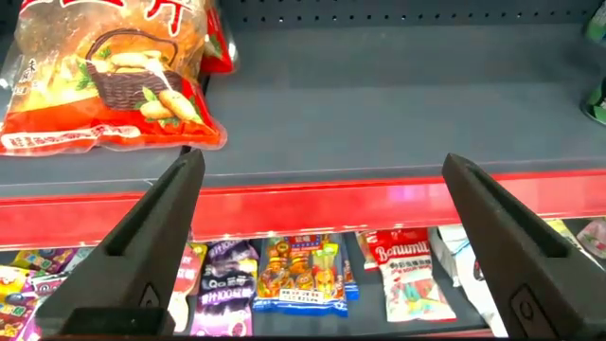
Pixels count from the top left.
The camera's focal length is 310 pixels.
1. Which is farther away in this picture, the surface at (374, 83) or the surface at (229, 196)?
surface at (374, 83)
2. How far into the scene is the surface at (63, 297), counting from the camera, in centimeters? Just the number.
6.6
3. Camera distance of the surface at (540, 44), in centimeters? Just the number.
40.6
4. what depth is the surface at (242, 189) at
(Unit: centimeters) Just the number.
22.1
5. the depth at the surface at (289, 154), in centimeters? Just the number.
24.4
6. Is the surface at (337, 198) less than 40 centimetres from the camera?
yes
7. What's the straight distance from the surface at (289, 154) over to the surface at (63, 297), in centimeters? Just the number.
18.8
